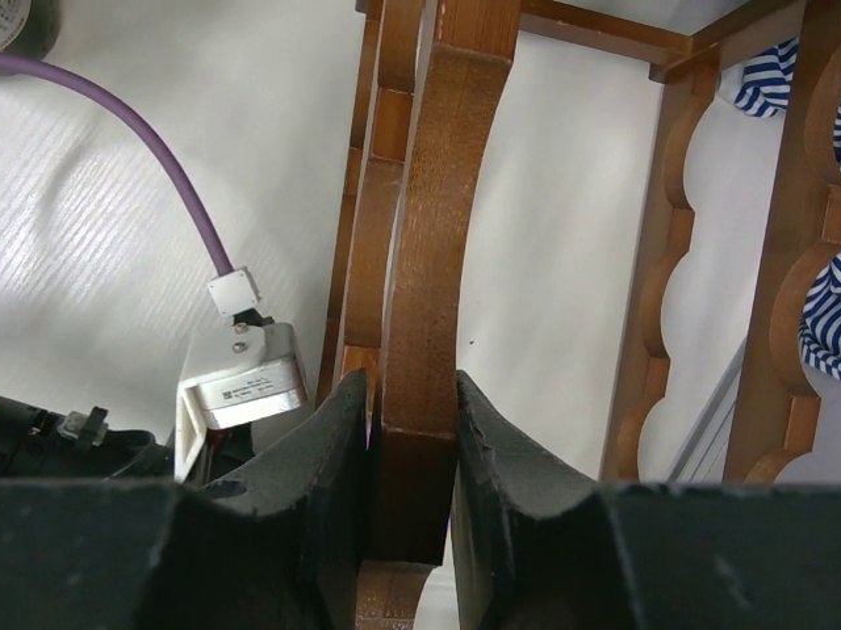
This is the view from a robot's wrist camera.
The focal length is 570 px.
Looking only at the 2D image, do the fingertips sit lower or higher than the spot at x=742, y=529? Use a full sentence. The fingertips are higher in the 2D image.
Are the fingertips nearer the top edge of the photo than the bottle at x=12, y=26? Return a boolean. False.
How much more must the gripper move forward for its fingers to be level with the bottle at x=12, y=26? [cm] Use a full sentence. Only counting the approach direction, the bottle at x=12, y=26 is forward of the fingertip plane by 20.8 cm.
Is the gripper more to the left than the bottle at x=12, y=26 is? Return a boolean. false
